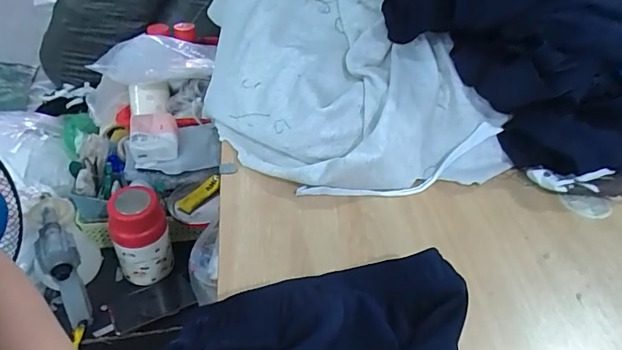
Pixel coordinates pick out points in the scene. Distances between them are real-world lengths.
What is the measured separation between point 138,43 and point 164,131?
0.231m

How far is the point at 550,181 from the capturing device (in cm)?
59.2

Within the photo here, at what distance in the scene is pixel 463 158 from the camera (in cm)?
62.9

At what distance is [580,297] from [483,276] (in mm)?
104

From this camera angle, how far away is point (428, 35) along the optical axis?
65.4cm

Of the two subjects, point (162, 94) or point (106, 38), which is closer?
point (162, 94)

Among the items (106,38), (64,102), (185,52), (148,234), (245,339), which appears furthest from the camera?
(106,38)

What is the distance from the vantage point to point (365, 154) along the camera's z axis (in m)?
0.540

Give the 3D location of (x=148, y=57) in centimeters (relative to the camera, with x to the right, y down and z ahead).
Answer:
(-37.3, -26.8, 99.5)

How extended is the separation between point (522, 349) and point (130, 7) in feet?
6.899

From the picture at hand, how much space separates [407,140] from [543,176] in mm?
198

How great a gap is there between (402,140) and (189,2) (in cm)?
175.4

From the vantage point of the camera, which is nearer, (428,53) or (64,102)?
(428,53)

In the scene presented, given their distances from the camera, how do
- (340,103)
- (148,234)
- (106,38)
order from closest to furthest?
(340,103), (148,234), (106,38)

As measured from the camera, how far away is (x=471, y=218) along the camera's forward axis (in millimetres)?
553

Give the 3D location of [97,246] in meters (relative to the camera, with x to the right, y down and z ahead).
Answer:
(-0.439, 0.148, 0.894)

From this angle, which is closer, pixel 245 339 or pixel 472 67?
pixel 245 339

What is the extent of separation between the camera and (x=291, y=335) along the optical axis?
1.233 feet

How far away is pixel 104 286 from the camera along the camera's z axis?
85.5 cm

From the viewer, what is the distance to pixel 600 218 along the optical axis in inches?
22.63

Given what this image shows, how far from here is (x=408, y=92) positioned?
583mm

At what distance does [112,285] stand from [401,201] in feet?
2.001

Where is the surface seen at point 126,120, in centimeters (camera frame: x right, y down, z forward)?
(-44.3, -13.1, 104.6)
